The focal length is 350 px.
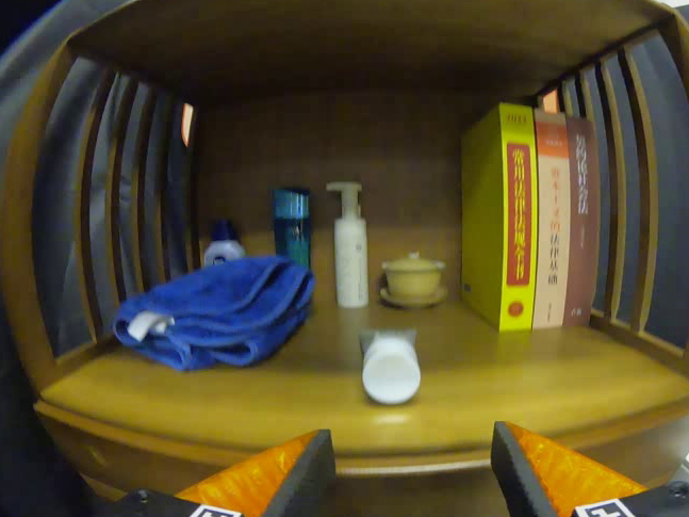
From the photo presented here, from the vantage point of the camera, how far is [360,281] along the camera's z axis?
46.8 cm

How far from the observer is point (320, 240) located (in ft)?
1.629

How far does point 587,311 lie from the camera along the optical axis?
12.25 inches

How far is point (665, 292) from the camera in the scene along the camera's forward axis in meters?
0.668

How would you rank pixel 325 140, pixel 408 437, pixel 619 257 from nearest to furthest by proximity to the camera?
pixel 408 437 → pixel 619 257 → pixel 325 140

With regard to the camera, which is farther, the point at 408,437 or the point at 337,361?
the point at 337,361

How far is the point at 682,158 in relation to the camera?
62.2 centimetres

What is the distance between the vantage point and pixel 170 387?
0.773 feet

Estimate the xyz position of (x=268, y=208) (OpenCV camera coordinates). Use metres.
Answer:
(-0.113, -0.086, 0.506)

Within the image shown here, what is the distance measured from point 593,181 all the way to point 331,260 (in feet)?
1.171

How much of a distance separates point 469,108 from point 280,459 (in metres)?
0.538

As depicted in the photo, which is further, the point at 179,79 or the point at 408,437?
the point at 179,79

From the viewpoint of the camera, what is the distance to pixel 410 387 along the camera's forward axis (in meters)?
0.196

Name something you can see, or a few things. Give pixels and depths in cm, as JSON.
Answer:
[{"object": "blue cap", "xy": [223, 245], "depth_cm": 47.8}, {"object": "pump bottle", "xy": [350, 245], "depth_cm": 45.9}, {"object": "tube", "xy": [391, 367], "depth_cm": 20.1}, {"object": "folded blue towel", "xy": [216, 310], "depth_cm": 28.5}, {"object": "countertop", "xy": [531, 385], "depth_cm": 20.4}]

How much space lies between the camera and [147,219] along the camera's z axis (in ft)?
1.316

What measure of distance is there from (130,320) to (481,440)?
1.038 feet

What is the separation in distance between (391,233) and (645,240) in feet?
1.082

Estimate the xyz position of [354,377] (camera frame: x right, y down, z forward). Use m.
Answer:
(0.005, 0.101, 0.247)
